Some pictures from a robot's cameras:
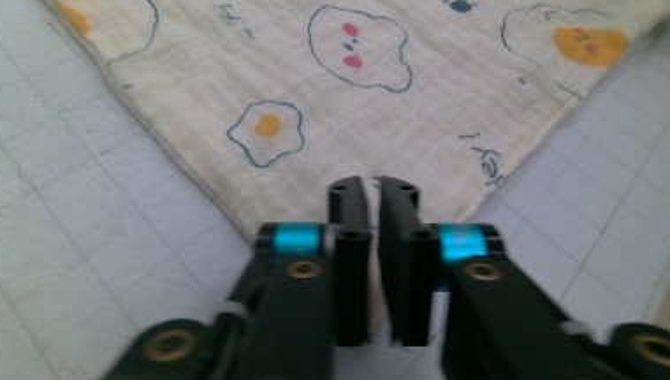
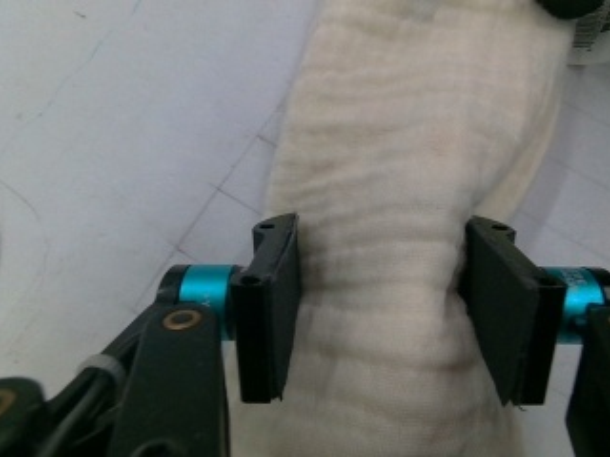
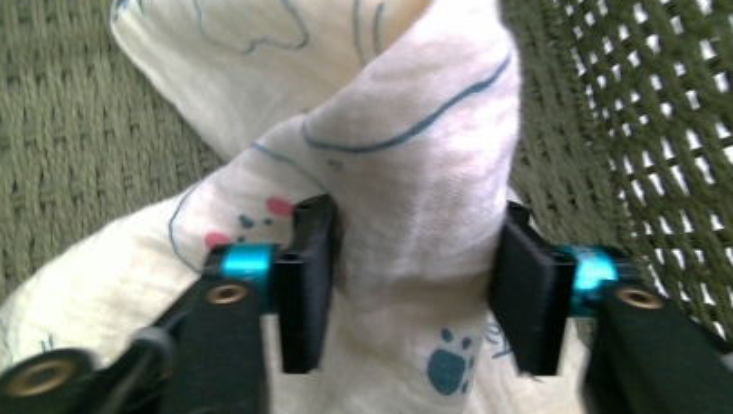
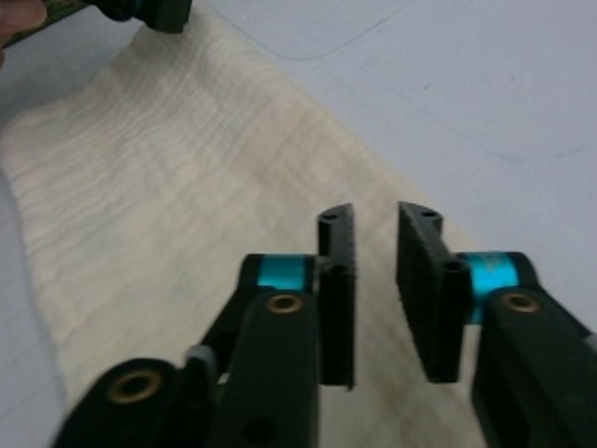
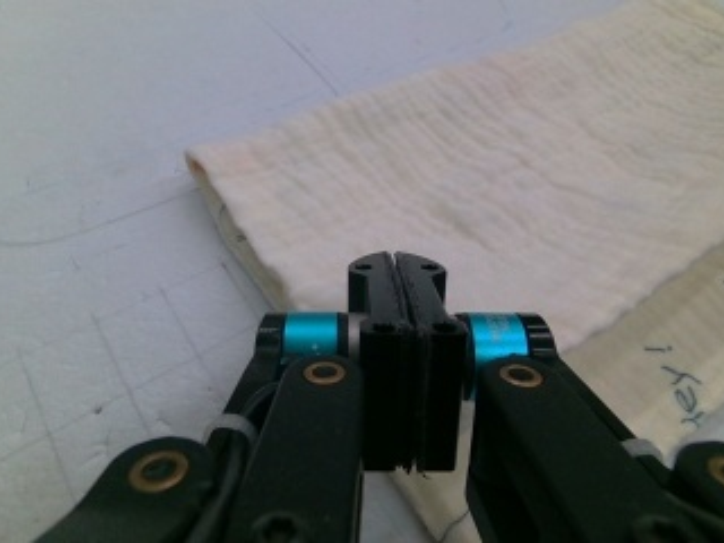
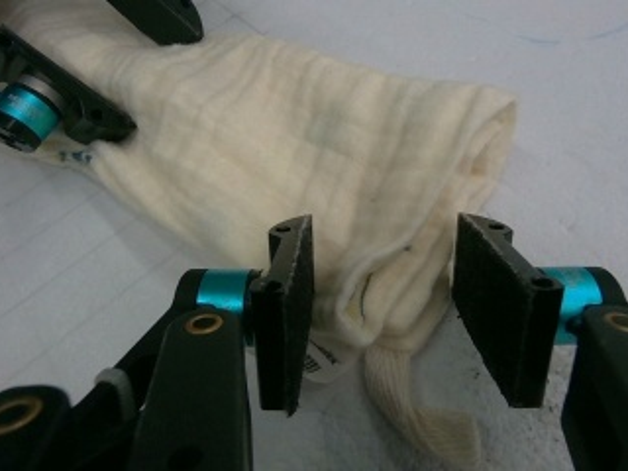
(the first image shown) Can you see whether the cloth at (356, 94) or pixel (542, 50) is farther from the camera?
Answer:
pixel (542, 50)
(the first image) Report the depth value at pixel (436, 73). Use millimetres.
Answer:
179
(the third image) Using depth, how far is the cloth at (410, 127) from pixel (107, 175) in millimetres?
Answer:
138
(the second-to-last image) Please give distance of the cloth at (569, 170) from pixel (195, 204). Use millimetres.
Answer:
147
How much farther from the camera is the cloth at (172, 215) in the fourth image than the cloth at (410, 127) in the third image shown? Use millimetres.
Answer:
109
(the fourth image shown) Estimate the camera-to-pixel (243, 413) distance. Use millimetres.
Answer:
47
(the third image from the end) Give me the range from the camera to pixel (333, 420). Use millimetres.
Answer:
124
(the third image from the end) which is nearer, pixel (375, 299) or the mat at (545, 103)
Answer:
pixel (375, 299)
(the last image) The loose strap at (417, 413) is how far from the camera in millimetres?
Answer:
97
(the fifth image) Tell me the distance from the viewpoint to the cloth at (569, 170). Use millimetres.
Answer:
203
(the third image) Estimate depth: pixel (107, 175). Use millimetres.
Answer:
159
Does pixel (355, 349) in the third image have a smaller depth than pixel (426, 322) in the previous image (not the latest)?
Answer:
No.
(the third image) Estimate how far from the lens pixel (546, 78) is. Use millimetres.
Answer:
175
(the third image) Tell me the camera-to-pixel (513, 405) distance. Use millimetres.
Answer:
144
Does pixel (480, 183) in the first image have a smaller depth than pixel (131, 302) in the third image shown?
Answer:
No.
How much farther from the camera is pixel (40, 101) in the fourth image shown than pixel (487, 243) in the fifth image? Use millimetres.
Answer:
99
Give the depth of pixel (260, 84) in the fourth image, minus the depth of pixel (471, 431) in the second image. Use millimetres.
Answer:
129
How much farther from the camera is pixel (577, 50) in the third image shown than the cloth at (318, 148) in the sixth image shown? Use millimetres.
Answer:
66
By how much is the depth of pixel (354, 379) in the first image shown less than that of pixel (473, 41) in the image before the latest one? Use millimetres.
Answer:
145
